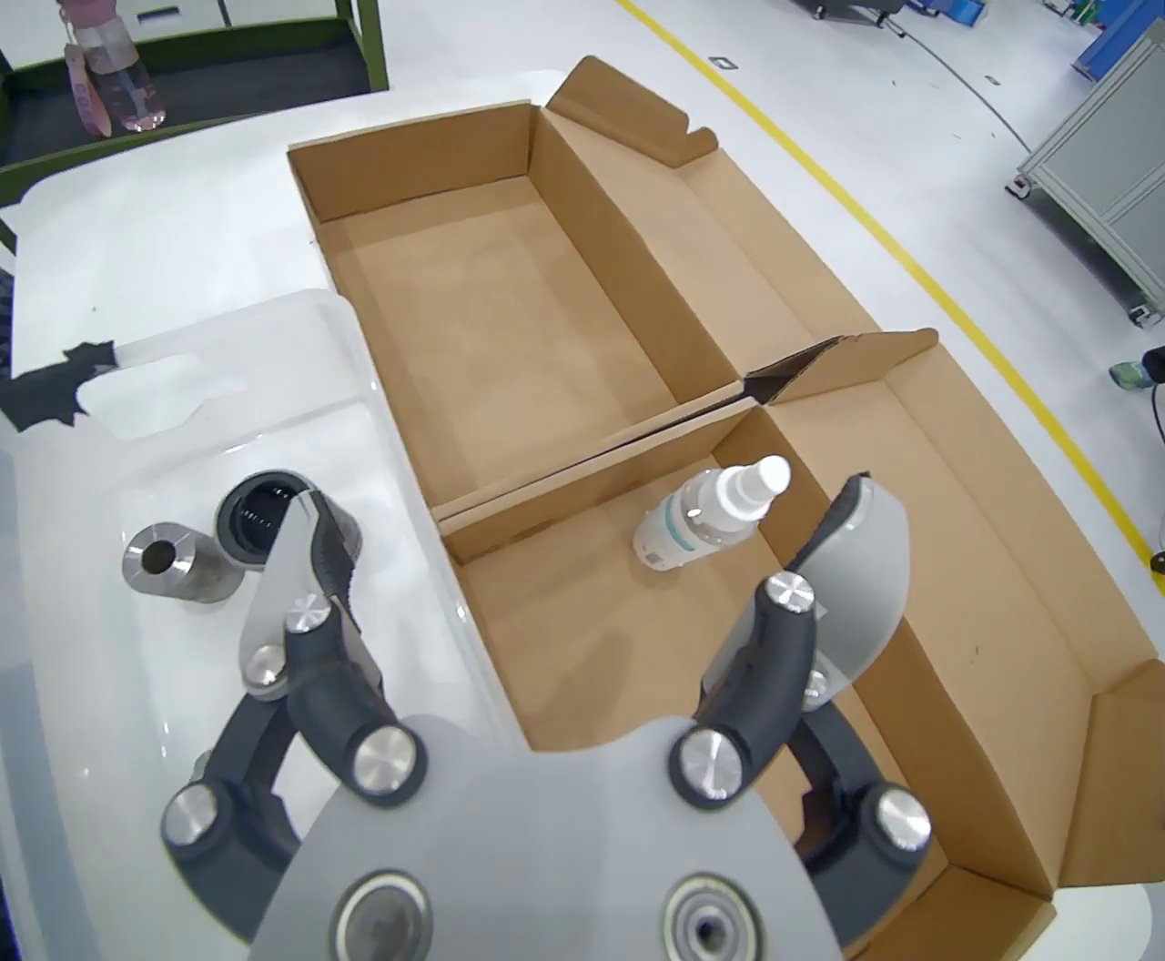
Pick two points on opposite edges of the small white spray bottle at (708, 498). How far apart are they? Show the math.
Real span ≈ 3.9 cm
Edges: (698, 473), (727, 547)
Span in the image = √((727 - 698)² + (547 - 473)²) = 79 px
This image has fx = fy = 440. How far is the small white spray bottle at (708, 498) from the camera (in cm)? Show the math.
Depth = focal length × real span / span in the image = 440 × 3.9 / 79 = 21.7 cm
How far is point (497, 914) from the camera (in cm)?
4.4
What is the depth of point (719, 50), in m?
1.925
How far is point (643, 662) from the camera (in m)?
0.273
